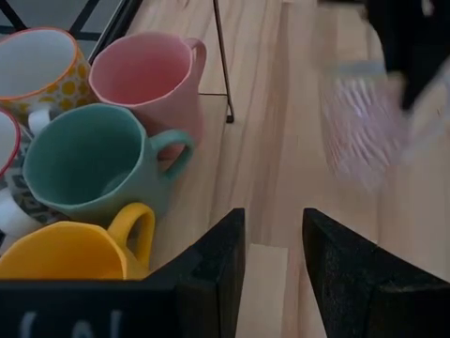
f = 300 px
Prompt: How much lateral travel brings the tool tip in line with the yellow-rimmed mug at (73, 250)? Use a full sentence.
Response: The side offset from the fingertips to the yellow-rimmed mug at (73, 250) works out to 13.4 centimetres left.

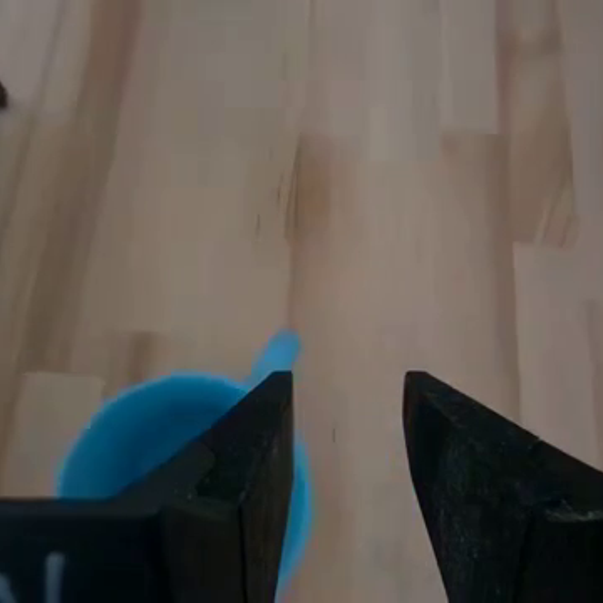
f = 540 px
Prompt: How much lateral travel brings the tool tip in line with the handle at (283, 350)? Use a full sentence.
Response: The side offset from the fingertips to the handle at (283, 350) works out to 2.5 centimetres left.

